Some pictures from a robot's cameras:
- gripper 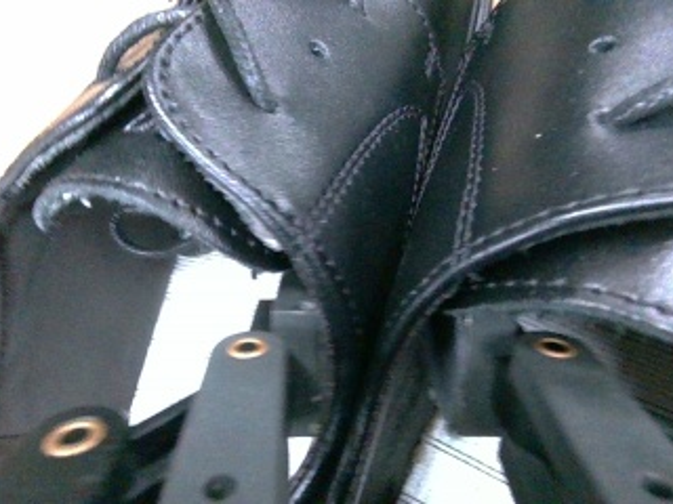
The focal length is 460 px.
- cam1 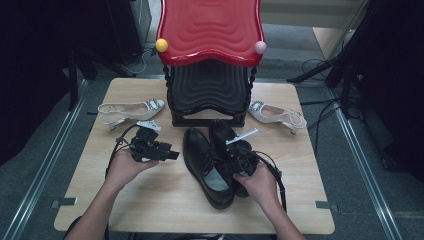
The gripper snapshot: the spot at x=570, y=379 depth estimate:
65 mm.
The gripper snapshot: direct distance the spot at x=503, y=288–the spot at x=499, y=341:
12 mm.
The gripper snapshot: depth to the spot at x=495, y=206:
71 mm.
